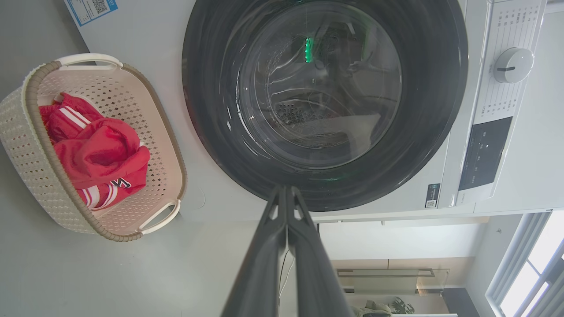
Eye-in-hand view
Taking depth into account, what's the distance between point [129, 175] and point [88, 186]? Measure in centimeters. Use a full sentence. Taking depth into account, point [129, 175] and point [88, 186] are 5 cm apart.
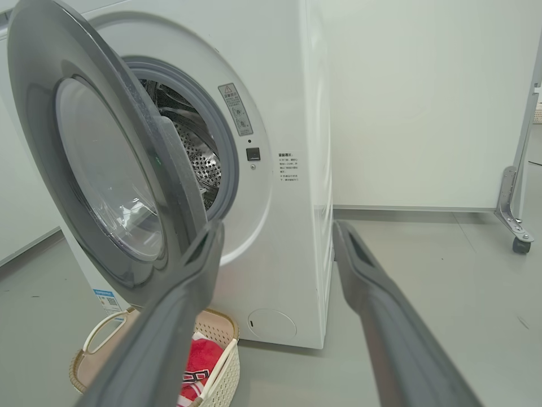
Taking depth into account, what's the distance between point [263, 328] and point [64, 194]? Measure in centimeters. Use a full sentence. Taking depth into account, point [263, 328] and point [64, 194] are 49 cm apart.
